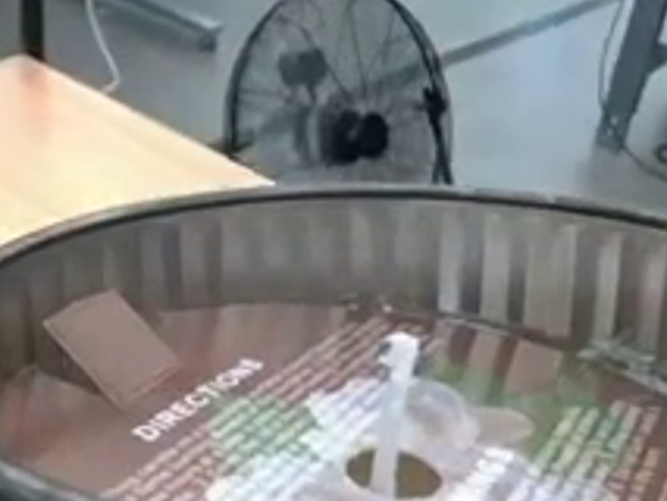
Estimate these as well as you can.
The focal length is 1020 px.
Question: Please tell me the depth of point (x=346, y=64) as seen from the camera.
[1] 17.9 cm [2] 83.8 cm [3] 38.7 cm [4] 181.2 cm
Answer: [4]

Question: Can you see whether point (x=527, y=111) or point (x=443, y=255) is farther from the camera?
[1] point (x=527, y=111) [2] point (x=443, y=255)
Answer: [1]

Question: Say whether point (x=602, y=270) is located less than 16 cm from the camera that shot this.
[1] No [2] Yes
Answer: [2]

